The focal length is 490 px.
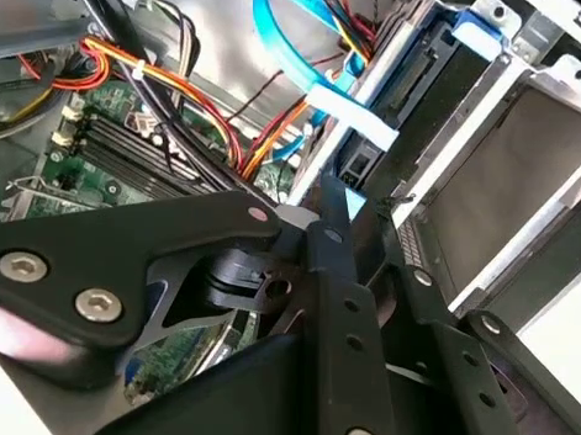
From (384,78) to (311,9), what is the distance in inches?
1.97

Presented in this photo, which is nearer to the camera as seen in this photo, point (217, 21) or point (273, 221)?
point (273, 221)

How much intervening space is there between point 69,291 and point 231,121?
0.938 feet

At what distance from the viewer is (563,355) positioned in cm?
40.2

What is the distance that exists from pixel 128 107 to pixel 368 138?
206mm

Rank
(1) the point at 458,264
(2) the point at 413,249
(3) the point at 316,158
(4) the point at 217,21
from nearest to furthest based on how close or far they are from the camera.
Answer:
(3) the point at 316,158
(1) the point at 458,264
(2) the point at 413,249
(4) the point at 217,21

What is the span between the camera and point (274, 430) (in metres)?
0.066

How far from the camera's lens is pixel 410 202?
195mm

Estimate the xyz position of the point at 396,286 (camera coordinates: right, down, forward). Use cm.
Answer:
(2.7, 1.7, 12.0)

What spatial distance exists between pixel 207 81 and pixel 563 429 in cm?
30.3

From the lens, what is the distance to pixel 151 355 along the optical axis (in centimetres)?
42.5

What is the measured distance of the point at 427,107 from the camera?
18.1 cm

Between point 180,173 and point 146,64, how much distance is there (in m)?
0.116

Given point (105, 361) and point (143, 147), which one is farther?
point (143, 147)

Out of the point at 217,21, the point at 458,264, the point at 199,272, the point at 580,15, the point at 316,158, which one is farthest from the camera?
the point at 217,21

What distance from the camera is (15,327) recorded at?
6.6cm

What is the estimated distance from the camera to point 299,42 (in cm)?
32.4

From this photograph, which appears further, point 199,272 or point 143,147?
point 143,147

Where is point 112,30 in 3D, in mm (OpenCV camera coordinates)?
(-82, -87, 233)

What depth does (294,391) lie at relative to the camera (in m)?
0.075

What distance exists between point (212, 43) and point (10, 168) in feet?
0.533

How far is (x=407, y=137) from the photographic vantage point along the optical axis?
186mm

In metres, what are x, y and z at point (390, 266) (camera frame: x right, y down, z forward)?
(0.026, 0.013, 0.128)
